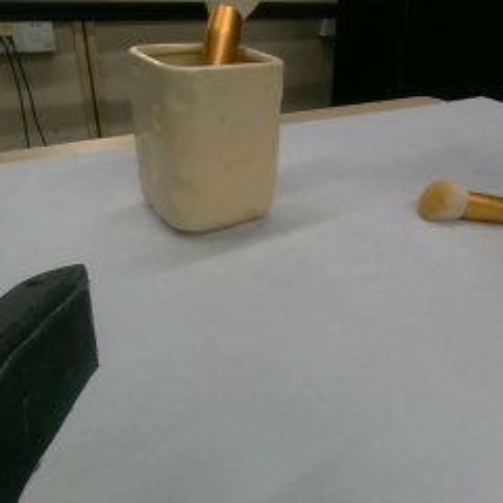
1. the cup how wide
About 0.094 m.
